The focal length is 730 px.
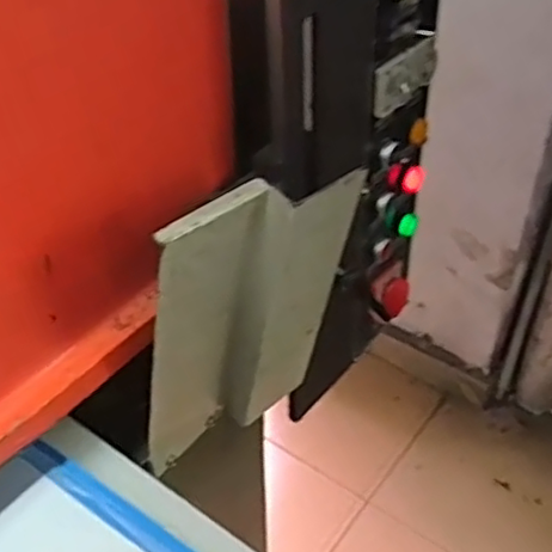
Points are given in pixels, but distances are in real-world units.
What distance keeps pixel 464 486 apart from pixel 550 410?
357 millimetres

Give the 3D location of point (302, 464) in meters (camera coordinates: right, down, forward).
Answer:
(0.065, 0.454, 1.789)

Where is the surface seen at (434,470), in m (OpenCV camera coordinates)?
(0.389, 0.476, 1.820)

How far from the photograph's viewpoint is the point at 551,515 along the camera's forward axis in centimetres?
172.0

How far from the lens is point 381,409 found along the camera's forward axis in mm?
1923

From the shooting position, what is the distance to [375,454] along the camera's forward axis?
6.016ft

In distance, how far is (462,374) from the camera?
1919mm

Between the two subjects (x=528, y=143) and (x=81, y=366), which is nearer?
(x=81, y=366)

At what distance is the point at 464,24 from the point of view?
1403mm

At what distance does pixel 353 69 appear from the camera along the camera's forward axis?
0.625 metres

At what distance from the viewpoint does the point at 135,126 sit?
536 mm

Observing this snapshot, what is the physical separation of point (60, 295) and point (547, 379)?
5.325 ft

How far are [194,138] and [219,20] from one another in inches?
3.62

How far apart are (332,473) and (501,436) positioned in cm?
45.5

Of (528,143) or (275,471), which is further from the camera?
(275,471)

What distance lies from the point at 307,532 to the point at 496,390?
0.610 m

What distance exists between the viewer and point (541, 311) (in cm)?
174.0

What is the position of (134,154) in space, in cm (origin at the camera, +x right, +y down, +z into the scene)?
(-10.6, -9.1, 54.4)

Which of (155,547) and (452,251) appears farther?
(452,251)

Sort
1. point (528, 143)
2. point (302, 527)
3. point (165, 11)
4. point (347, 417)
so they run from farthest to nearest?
point (347, 417) > point (302, 527) > point (528, 143) > point (165, 11)

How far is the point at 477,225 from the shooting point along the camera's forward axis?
1648 mm

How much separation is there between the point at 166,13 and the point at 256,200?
0.481 feet

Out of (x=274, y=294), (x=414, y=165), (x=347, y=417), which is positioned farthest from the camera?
(x=347, y=417)
